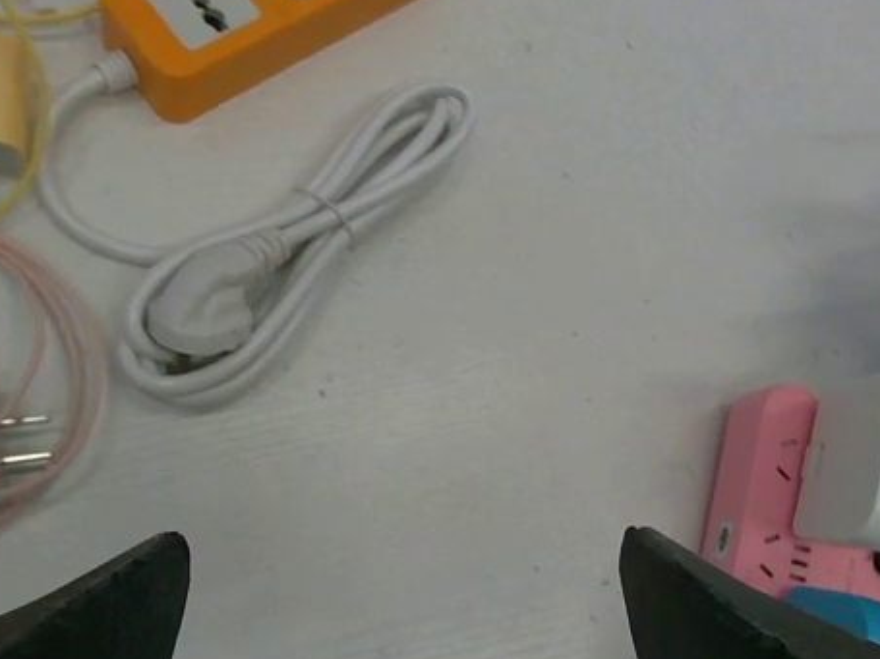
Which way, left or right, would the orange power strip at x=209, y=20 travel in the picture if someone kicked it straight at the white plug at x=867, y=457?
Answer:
Right
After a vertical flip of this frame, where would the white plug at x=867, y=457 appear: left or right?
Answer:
Right
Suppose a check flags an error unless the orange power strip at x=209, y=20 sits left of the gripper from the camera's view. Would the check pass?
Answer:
Yes
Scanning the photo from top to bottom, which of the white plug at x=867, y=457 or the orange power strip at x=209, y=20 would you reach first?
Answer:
The orange power strip
